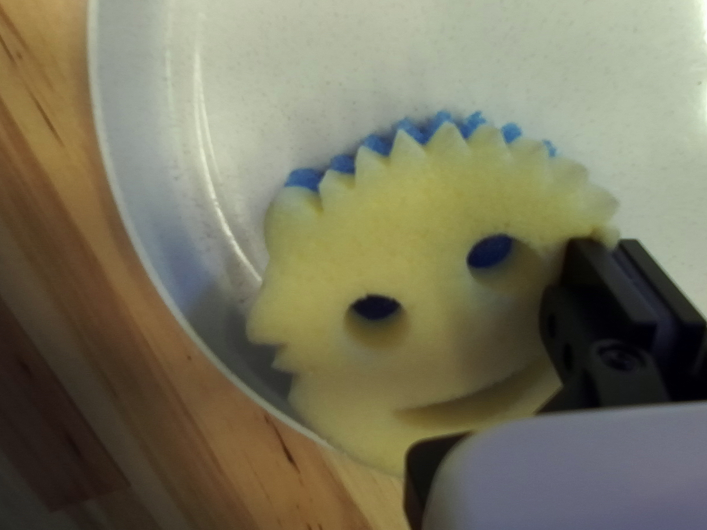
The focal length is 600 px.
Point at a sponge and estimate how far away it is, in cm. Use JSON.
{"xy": [417, 220], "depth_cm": 15.1}
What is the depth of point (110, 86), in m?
0.15
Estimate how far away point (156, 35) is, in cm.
16.1
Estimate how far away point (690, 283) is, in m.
0.20
